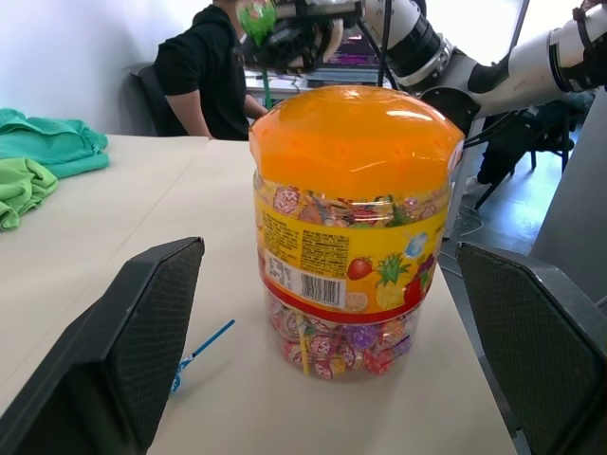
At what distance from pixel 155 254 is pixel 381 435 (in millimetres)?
255

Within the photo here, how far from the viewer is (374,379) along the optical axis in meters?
0.304

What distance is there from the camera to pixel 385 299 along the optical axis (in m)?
0.239

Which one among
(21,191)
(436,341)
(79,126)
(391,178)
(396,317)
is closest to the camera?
(391,178)

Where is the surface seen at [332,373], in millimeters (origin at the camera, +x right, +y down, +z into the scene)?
(24, 111, 286)

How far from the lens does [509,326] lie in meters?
0.077

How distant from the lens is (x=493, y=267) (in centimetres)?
8.5

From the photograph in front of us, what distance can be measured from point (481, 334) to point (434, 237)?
5.91 inches

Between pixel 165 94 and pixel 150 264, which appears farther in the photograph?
pixel 165 94

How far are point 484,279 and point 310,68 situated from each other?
0.721 ft

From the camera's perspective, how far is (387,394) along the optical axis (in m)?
0.296

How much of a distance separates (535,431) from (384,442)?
22.9cm

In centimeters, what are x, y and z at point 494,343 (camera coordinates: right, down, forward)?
(4.3, 2.6, 8.3)

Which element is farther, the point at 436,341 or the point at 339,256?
the point at 436,341

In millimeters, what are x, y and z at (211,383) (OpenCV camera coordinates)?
(-71, 124, 298)

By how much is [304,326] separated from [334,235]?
88mm

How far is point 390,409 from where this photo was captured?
0.941 ft

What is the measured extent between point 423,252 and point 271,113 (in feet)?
0.419

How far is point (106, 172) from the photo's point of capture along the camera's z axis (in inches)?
26.71

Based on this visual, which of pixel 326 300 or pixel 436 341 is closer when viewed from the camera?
pixel 326 300

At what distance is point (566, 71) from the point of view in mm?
335

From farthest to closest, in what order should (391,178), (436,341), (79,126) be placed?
1. (79,126)
2. (436,341)
3. (391,178)

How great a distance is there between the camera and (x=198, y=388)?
294 mm
